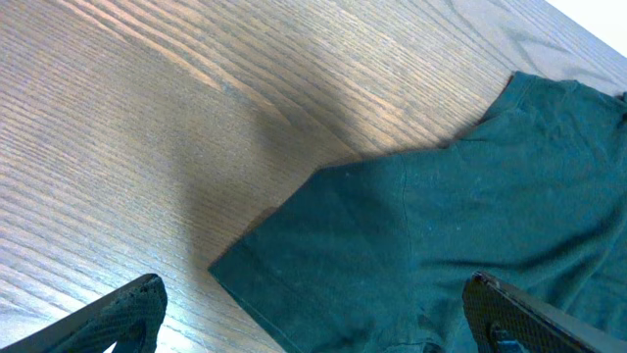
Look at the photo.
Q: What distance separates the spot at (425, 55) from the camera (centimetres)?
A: Approximately 33.3 cm.
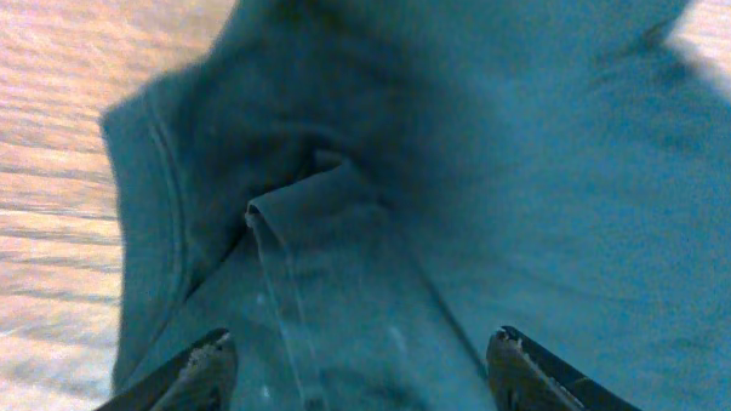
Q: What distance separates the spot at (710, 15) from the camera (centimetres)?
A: Approximately 19.9 cm.
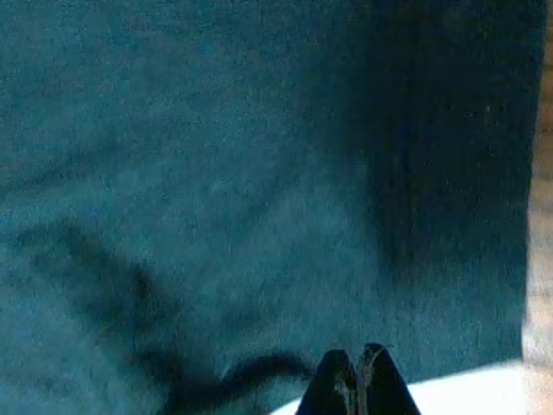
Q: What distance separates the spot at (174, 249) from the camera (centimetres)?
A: Approximately 12.5 cm.
